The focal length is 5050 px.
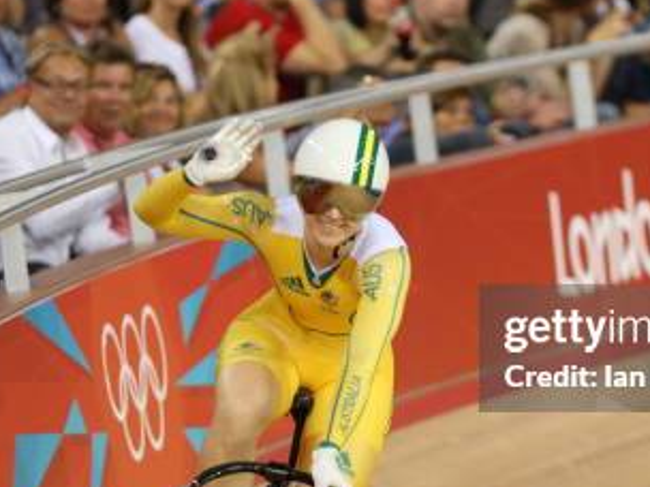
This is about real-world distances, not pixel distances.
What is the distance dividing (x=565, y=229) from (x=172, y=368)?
4.10m

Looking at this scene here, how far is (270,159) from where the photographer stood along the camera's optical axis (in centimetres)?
1747

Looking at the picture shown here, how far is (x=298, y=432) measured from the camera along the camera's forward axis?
1241 cm

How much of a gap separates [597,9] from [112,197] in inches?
203

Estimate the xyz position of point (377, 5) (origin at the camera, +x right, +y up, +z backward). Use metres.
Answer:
(0.21, 0.97, -20.59)

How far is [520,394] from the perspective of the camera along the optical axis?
1972cm

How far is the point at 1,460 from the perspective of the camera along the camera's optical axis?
14114 millimetres

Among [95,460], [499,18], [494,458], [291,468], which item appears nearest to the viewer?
[291,468]

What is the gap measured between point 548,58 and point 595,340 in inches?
57.2

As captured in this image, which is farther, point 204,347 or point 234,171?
point 204,347

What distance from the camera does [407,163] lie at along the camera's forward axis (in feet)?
63.3

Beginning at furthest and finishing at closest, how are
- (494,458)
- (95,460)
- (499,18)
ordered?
(499,18) > (494,458) > (95,460)

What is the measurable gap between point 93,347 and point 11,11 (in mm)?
3295

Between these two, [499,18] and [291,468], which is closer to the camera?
[291,468]

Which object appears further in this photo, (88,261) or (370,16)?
(370,16)

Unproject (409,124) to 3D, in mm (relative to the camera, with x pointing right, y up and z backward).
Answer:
(326, 459, -19511)

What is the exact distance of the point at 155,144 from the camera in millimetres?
16362

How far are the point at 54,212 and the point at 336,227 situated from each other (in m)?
4.12

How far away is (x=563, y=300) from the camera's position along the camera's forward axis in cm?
2020

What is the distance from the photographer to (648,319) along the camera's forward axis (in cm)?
2082

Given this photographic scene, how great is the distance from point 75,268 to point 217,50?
342cm

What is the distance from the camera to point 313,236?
41.3ft

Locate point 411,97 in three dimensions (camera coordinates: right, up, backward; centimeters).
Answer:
(32, 55, -1885)
